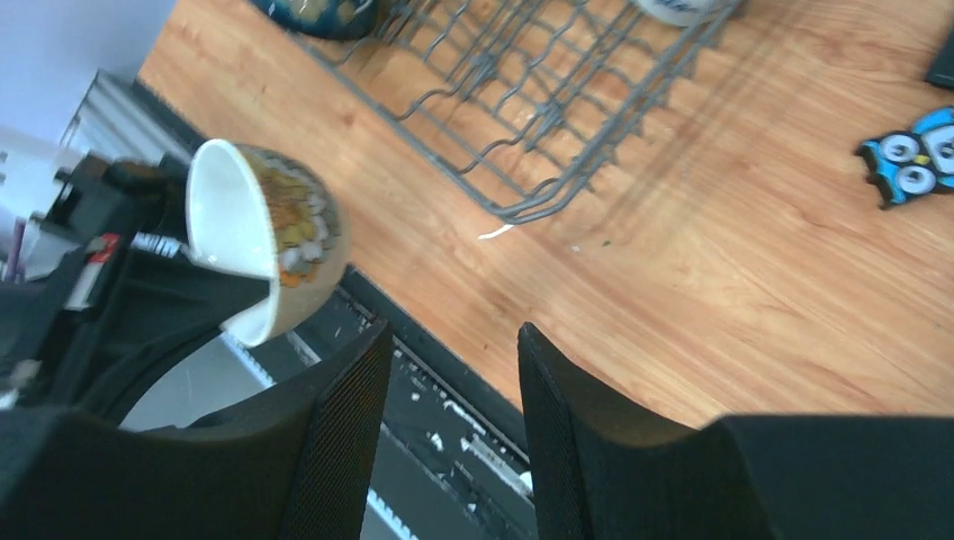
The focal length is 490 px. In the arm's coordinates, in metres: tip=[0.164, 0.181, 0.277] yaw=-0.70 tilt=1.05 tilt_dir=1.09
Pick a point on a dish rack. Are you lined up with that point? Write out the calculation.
Dish rack: at (545, 78)
Spot straight below the gripper: (583, 334)
Offset right in the image ≈ -0.026 m
Offset up in the image ≈ 0.224 m
Image right, in the arm's axes = (cos(yaw), sin(yaw)) = (cos(-0.70), sin(-0.70)) = (0.765, -0.644)
Image up, in the arm's axes = (-sin(yaw), cos(yaw)) = (0.644, 0.765)
Move = offset right × image right + offset up × image up = -0.026 × (0.765, -0.644) + 0.224 × (0.644, 0.765) = (0.124, 0.188) m
New position = tip + move = (0.164, 0.181) + (0.124, 0.188) = (0.288, 0.369) m
Distance to move = √(0.124² + 0.188²) = 0.225 m
Lined up (within 0.02 m)? 0.225 ≥ 0.02, so no
